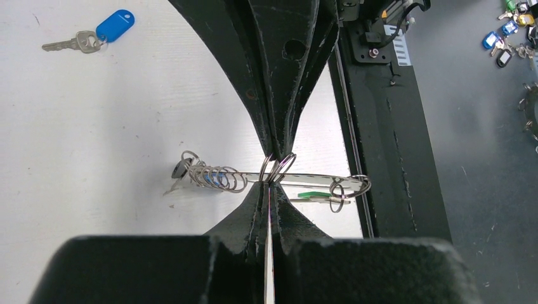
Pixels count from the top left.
Q: How far does the blue key located at x=118, y=22 lie from the point of view of this shot (inches)?
A: ~12.2 in
Q: For alignment with the blue key located at x=118, y=22, is a rightward move of the end effector required? (Y/N)
A: N
